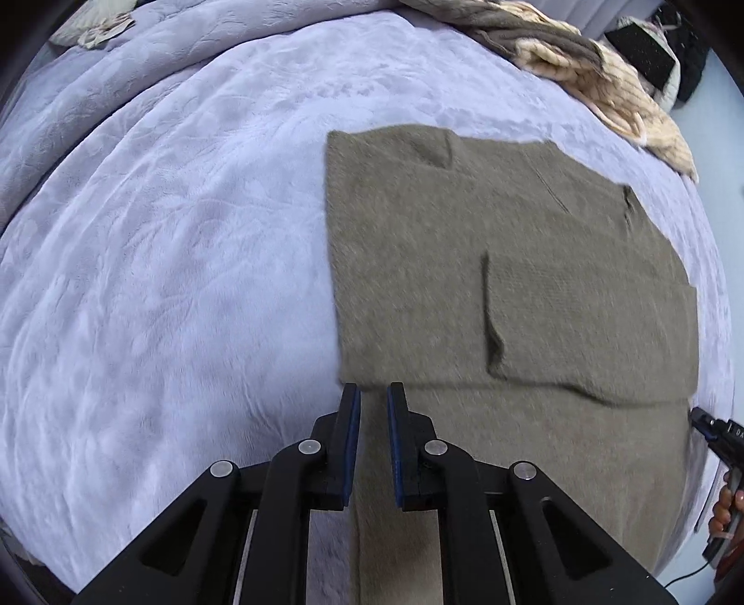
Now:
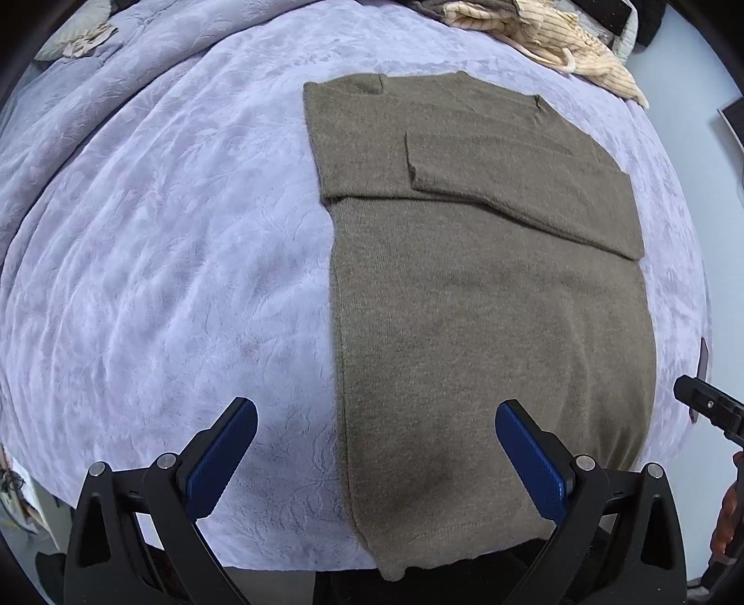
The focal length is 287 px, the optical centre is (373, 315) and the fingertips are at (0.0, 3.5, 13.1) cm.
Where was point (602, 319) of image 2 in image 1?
[648, 490]
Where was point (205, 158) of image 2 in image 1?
[161, 256]
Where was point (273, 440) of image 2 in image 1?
out of view
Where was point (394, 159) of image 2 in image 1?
[465, 307]
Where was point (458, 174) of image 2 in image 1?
[553, 343]
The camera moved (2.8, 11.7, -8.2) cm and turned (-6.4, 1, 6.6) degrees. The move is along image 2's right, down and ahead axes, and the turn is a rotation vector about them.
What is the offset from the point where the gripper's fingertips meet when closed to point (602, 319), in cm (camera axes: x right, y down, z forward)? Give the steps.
Match in image 1: (648, 490)
Lens distortion: too large to triangulate
Depth by eye ≈ 23.3 cm
Right of the camera ≈ 24.3 cm
Down from the camera ≈ 0.4 cm
Offset = (right, down, depth) - fingertips = (24.3, 0.4, 23.3) - (0.0, 3.5, 13.1) = (24.3, -3.1, 10.2) cm
Between the fingers? no
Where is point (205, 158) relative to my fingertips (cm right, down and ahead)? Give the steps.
Match in image 1: (161, 256)
Lens distortion: too large to triangulate
Depth by eye ≈ 21.3 cm
Right of the camera ≈ -16.4 cm
Down from the camera ≈ -15.2 cm
Offset = (right, down, depth) - fingertips = (-16.4, -15.2, 21.3) - (0.0, 3.5, 13.1) = (-16.4, -18.7, 8.2) cm
Between the fingers? no
